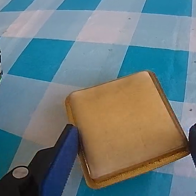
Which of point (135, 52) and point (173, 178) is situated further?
point (135, 52)

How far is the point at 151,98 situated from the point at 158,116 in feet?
0.04

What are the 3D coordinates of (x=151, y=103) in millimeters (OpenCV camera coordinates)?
(31, 3, 126)

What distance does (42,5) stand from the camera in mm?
285

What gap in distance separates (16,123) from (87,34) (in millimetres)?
116

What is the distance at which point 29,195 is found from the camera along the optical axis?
0.243 feet

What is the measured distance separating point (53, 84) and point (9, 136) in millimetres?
60

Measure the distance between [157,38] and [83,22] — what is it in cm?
8.9

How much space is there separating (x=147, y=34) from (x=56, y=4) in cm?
14.5

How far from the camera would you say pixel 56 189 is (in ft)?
0.28

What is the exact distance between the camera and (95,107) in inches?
5.15

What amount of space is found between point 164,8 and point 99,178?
19.8cm

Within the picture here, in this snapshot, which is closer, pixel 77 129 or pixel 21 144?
pixel 77 129

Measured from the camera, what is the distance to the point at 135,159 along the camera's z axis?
0.11 metres

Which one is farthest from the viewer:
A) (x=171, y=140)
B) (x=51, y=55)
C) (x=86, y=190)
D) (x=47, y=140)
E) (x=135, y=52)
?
(x=51, y=55)

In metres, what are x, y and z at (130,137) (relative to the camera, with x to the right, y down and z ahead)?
(0.017, 0.022, 0.118)

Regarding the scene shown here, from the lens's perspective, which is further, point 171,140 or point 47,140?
point 47,140

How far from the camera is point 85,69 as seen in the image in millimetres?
195

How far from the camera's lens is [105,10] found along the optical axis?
0.24 metres

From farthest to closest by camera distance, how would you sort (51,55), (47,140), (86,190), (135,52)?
(51,55)
(135,52)
(47,140)
(86,190)

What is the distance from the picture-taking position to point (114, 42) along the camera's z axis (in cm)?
20.9

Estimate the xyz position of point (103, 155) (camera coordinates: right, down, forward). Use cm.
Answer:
(0.2, 3.1, 11.6)

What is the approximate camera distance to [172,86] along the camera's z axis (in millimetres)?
165
